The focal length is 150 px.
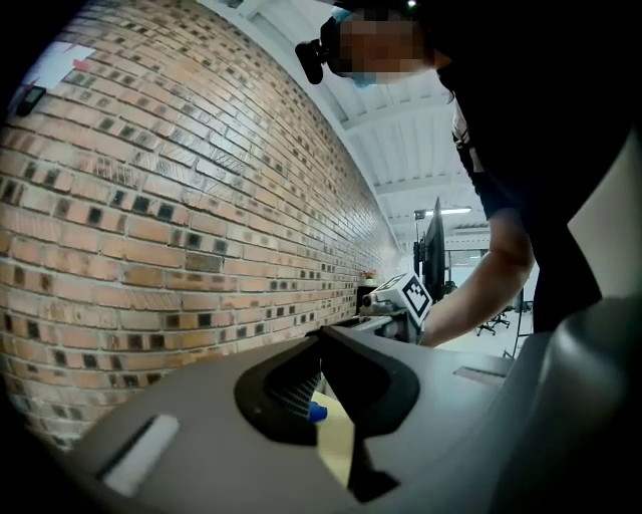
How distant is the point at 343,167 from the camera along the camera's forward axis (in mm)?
1324

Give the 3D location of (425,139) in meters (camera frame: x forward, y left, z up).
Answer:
(1.404, -1.297, 1.457)

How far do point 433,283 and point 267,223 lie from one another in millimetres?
1184

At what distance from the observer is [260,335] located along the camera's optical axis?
22.26 inches

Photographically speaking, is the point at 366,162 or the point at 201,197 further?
the point at 366,162

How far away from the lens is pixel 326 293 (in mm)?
1020

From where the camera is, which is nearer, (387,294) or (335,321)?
(387,294)

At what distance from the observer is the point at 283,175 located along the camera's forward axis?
69.6 cm

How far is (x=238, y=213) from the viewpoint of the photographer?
0.506 meters

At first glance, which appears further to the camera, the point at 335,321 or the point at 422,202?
the point at 422,202

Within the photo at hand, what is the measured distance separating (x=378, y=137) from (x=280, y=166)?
1.607 metres

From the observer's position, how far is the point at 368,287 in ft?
4.938

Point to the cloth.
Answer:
[318, 413]

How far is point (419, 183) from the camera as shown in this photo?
221.5 centimetres

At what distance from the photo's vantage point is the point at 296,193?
0.777 meters

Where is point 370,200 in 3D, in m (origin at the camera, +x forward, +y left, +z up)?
(2.131, -0.719, 0.817)

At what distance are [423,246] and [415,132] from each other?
1387mm

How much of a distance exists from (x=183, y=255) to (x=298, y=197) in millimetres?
610
